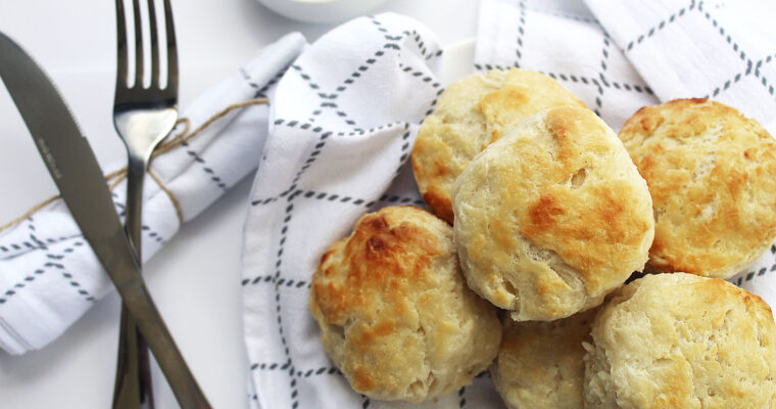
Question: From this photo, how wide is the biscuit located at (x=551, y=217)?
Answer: ~6.6 cm

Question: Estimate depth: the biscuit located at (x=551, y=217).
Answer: ~27.5 cm

